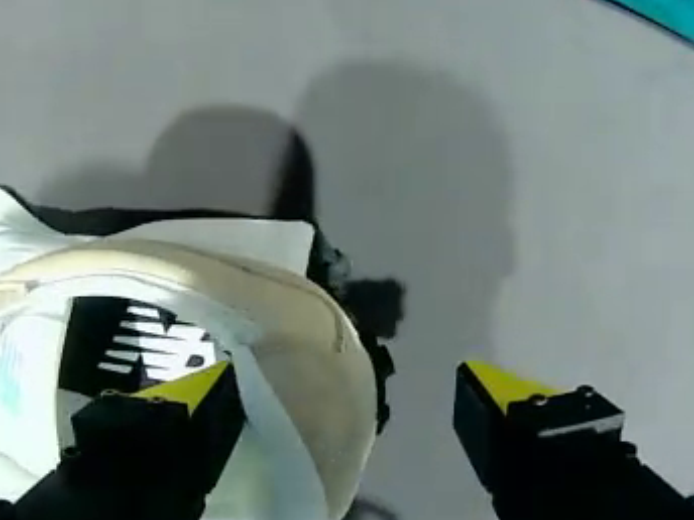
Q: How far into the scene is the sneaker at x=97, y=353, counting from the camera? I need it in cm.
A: About 14.2 cm
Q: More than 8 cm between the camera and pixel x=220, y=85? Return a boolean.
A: True
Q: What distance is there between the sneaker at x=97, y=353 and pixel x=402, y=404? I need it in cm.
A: About 14.1 cm
